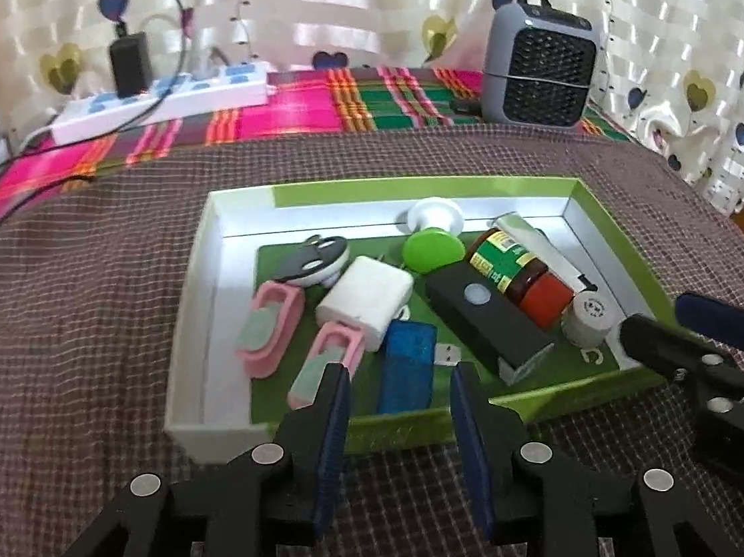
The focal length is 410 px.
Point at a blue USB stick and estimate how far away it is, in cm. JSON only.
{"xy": [408, 366], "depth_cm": 16.9}
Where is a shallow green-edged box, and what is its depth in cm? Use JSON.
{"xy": [198, 296], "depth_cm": 17.7}
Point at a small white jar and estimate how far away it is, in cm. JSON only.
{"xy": [590, 318], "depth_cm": 19.3}
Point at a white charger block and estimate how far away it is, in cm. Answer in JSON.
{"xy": [365, 300], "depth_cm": 18.7}
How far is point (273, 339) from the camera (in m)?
0.169
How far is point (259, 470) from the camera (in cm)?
7.0
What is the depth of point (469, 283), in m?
0.198
